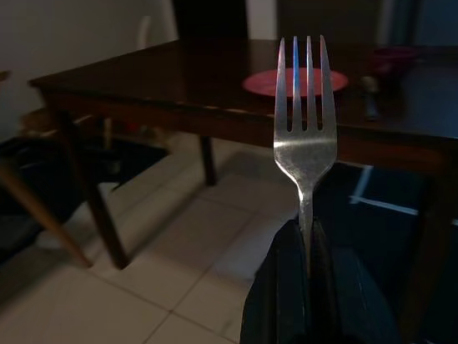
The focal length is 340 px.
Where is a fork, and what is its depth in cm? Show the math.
Location: (304, 147)
Edge pixels: (274, 155), (336, 155)
Size in pixels = 336 - 274 = 62 px
True size: about 2.1 cm
Depth = focal length * true size / size in pixels = 340 * 2.1 / 62 = 11.5 cm
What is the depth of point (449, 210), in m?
0.50
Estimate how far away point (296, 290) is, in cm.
7.1
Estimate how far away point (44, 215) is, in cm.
99.8
